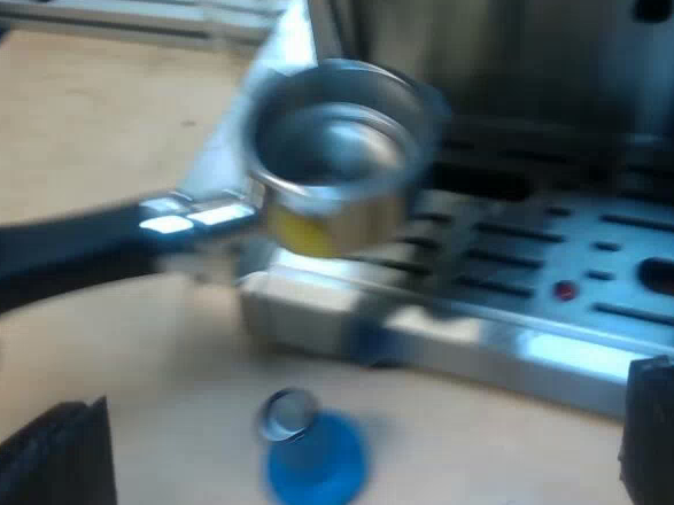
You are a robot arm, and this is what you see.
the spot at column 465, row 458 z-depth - 0.331 metres
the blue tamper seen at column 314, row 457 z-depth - 0.300 metres
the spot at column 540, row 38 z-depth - 0.322 metres
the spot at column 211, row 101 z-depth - 0.507 metres
